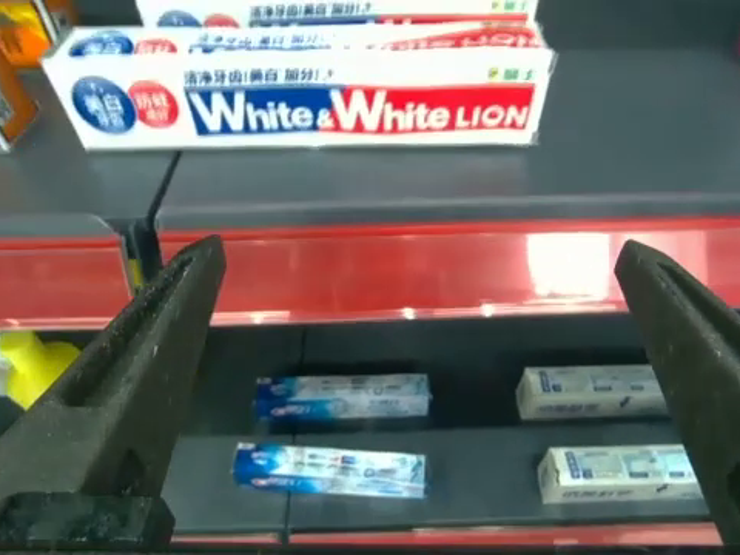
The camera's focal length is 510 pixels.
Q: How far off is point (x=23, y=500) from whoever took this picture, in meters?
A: 0.065 m
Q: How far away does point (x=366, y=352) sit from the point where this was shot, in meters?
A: 0.688 m
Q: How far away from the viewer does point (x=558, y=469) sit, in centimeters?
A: 51.8 cm
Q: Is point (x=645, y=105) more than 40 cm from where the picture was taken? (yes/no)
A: No
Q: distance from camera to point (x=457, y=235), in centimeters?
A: 20.8 cm
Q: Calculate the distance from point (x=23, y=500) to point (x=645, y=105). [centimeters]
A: 30.6 cm
